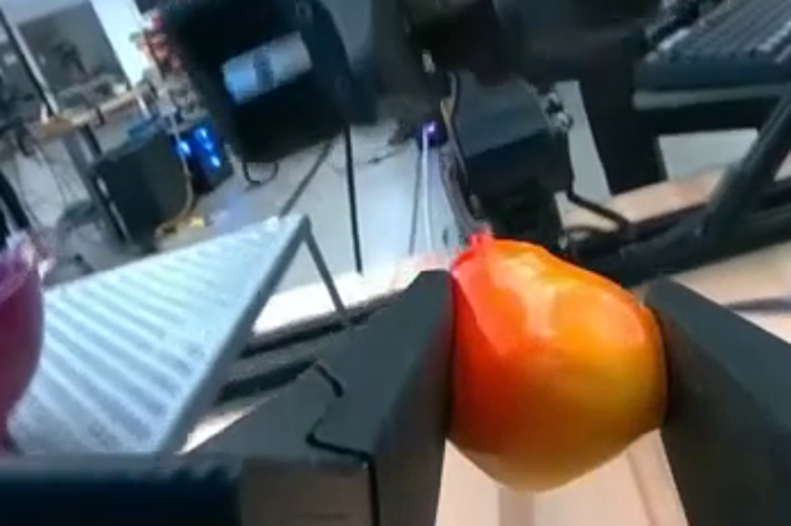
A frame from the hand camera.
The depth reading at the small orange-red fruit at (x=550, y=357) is 3 inches.
